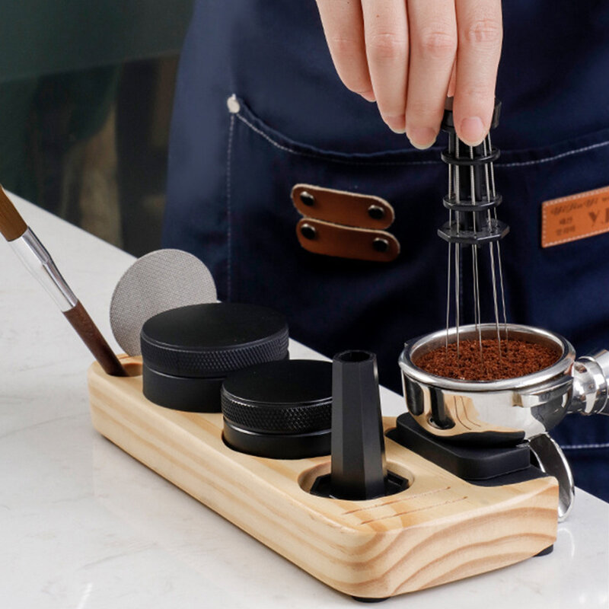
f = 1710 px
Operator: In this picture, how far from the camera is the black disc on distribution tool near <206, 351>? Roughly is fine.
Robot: About 0.70 m
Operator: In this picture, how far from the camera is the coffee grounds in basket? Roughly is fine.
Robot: About 0.65 m
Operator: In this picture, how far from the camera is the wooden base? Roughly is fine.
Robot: About 0.61 m
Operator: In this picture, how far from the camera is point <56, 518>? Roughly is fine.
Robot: About 0.68 m
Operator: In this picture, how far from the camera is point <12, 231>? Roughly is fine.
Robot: About 0.72 m
